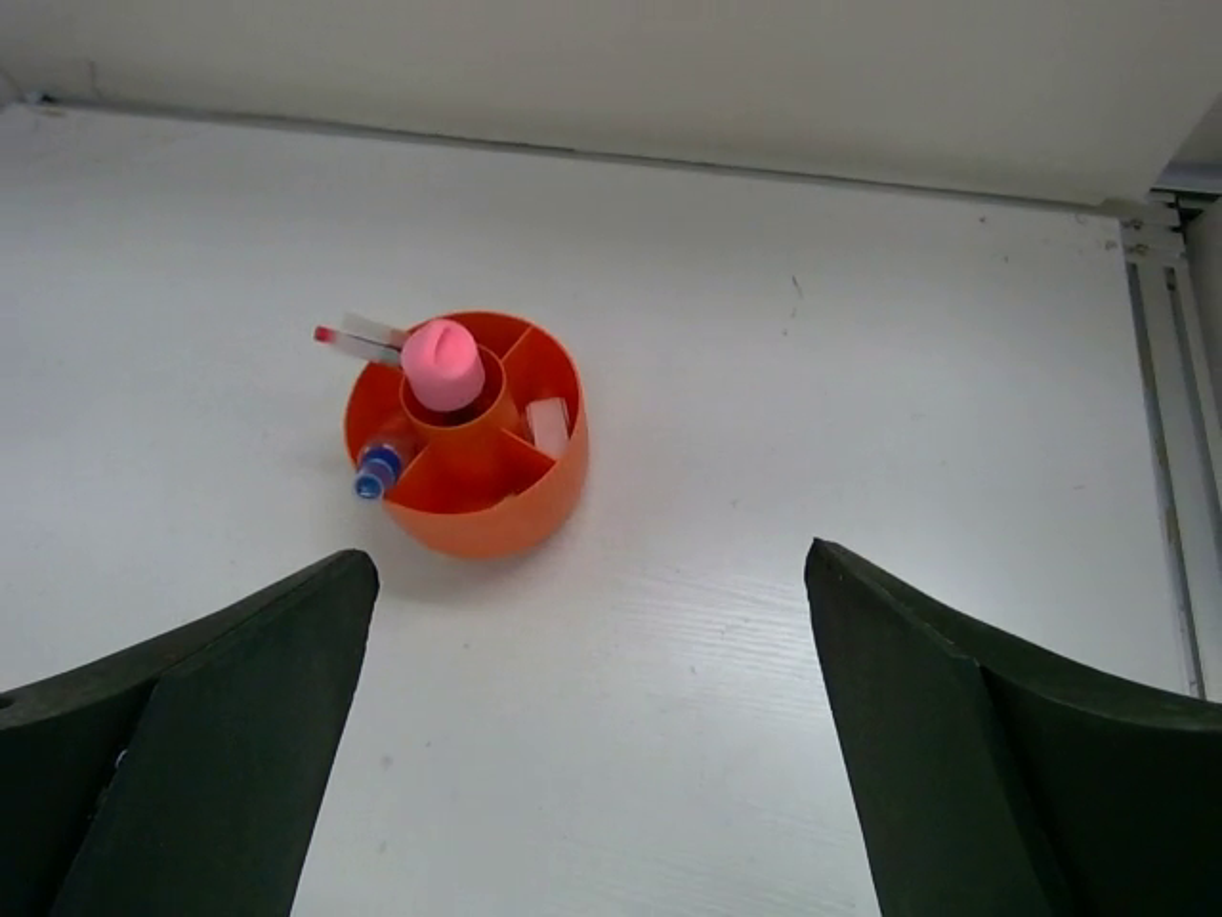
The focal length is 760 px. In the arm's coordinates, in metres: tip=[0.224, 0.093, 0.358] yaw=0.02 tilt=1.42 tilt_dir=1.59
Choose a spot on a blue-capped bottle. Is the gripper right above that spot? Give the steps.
Blue-capped bottle: at (375, 470)
Going straight down, the gripper lands at: (646, 798)
Offset right in the image ≈ -0.136 m
Offset up in the image ≈ 0.149 m
Image right, in the arm's axes = (cos(yaw), sin(yaw)) = (cos(0.02), sin(0.02)) = (1.000, 0.020)
Image up, in the arm's axes = (-sin(yaw), cos(yaw)) = (-0.020, 1.000)
Move = offset right * image right + offset up * image up = -0.136 * (1.000, 0.020) + 0.149 * (-0.020, 1.000) = (-0.139, 0.146) m
Target = tip + move = (0.224, 0.093) + (-0.139, 0.146) = (0.085, 0.239) m
Length of the move = sqrt((-0.139)^2 + 0.146^2) = 0.202 m
Lined up (within 0.02 m)? 0.202 >= 0.02, so no
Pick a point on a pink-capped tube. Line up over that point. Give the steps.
Pink-capped tube: at (443, 365)
Going straight down, the gripper lands at: (646, 798)
Offset right in the image ≈ -0.098 m
Offset up in the image ≈ 0.200 m
Image right, in the arm's axes = (cos(yaw), sin(yaw)) = (cos(0.02), sin(0.02)) = (1.000, 0.020)
Image up, in the arm's axes = (-sin(yaw), cos(yaw)) = (-0.020, 1.000)
Move = offset right * image right + offset up * image up = -0.098 * (1.000, 0.020) + 0.200 * (-0.020, 1.000) = (-0.102, 0.198) m
Target = tip + move = (0.224, 0.093) + (-0.102, 0.198) = (0.122, 0.291) m
Length of the move = sqrt((-0.102)^2 + 0.198^2) = 0.223 m
Lined up before the move (within 0.02 m)? 0.223 >= 0.02, so no
